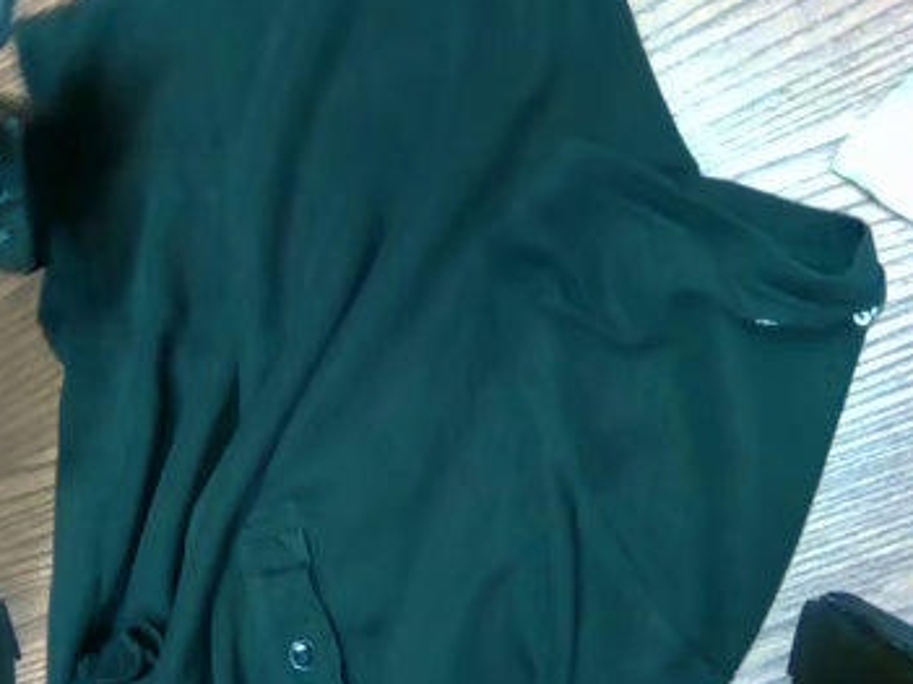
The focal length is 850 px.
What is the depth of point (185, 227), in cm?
37.8
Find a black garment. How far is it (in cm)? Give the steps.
Location: (456, 347)
Edges: (48, 328), (859, 328)
Apparent size = 859 - 48 = 811 px
Physical size ≈ 34.7 cm
Depth = focal length × physical size / apparent size = 850 × 34.7 / 811 = 36.4 cm
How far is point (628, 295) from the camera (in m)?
0.323
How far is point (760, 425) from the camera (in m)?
0.305
